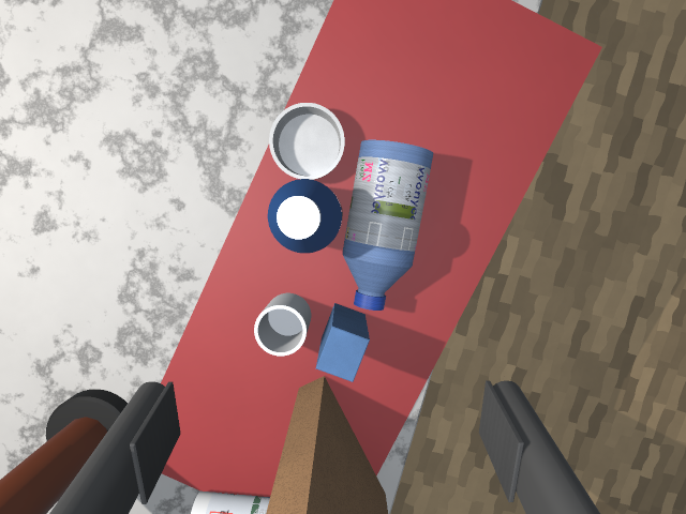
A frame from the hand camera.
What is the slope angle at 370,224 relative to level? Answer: about 25 deg
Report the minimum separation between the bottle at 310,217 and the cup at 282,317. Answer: about 6 cm
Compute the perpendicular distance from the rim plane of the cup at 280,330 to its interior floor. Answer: about 5 cm
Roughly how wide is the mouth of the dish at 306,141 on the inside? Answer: about 6 cm
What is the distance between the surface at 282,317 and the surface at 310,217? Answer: about 19 cm
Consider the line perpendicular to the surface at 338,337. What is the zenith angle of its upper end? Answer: about 0 deg
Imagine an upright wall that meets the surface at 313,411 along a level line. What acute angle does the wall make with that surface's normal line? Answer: about 90 deg
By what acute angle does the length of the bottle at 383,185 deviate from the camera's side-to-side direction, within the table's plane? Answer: about 80 deg
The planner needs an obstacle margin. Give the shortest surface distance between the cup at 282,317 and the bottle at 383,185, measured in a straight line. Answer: about 5 cm
